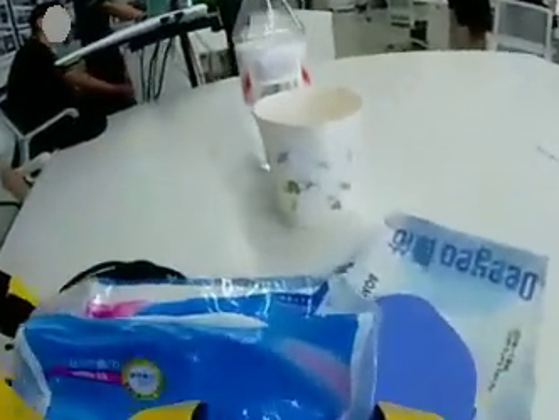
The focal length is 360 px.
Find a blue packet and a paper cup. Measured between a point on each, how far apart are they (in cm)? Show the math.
Blue packet: pixel (285, 383), depth ≈ 11.8 cm
Paper cup: pixel (310, 125), depth ≈ 18.5 cm
Offset in the image plane ≈ 11.5 cm
Depth offset = 18.5 − 11.8 = 6.7 cm
Total distance = √(offset in the image plane² + depth offset²) = √(11.5² + 6.7²) = 13.3 cm
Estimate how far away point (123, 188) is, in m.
0.33
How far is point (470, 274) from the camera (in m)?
0.17
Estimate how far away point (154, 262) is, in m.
0.24
